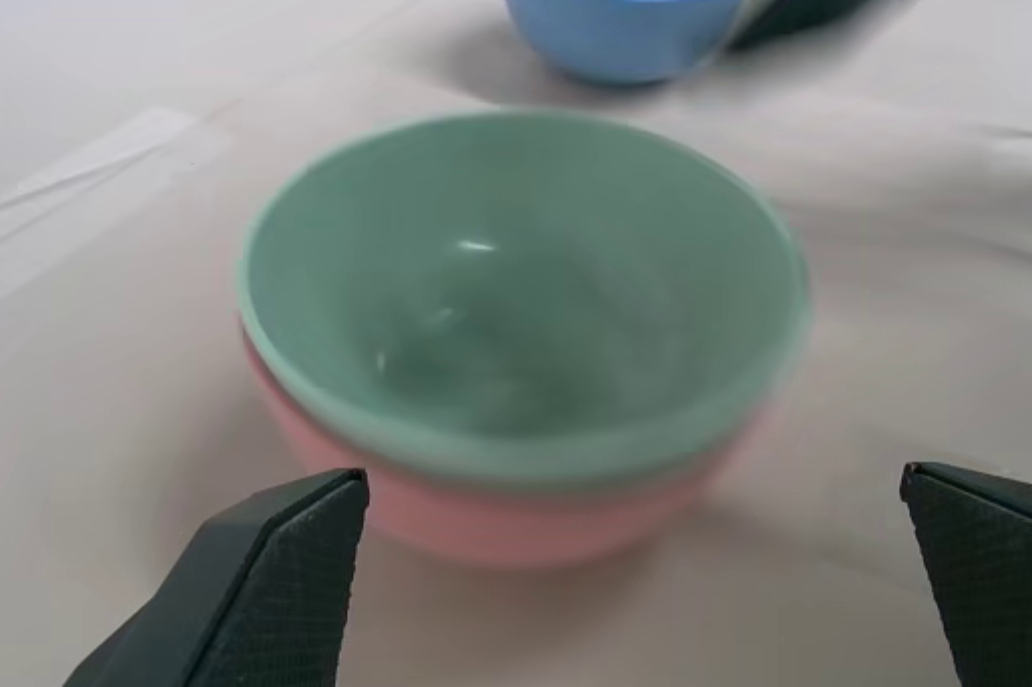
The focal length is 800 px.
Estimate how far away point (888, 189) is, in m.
0.356
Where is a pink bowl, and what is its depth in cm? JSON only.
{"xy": [458, 521], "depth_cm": 16.7}
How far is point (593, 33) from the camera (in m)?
0.374
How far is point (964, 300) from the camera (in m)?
0.306
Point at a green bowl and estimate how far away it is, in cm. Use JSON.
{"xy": [539, 300], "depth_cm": 25.2}
